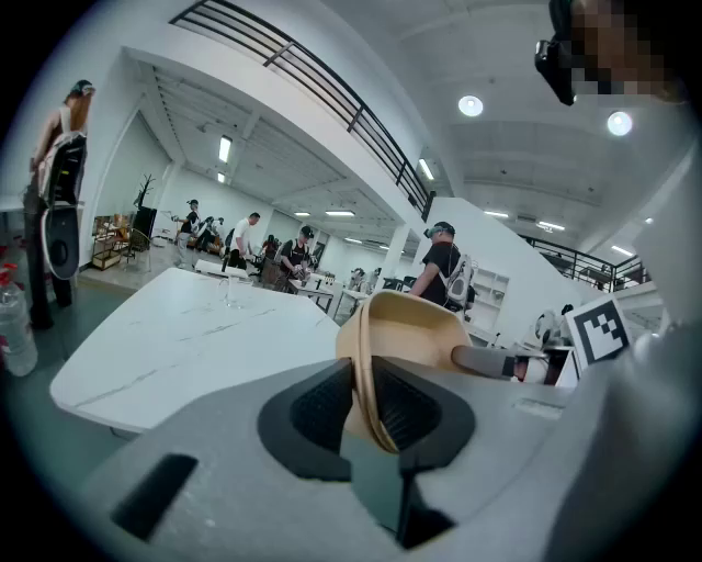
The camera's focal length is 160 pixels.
The surface at (x=477, y=332) vs the surface at (x=362, y=255): is the first one farther from the camera?

no

Measure how far the surface at (x=502, y=308) and the surface at (x=253, y=234) are from each other. Reply in plain English.

Approximately 7.37 meters.

Kindly provide the distance between the surface at (x=303, y=351) and the surface at (x=498, y=317). Reply in plain English.

It comes to 3.79 meters.

Of the surface at (x=502, y=308) and the surface at (x=306, y=146), which has the smaller depth? Reply in plain English.

Looks like the surface at (x=306, y=146).

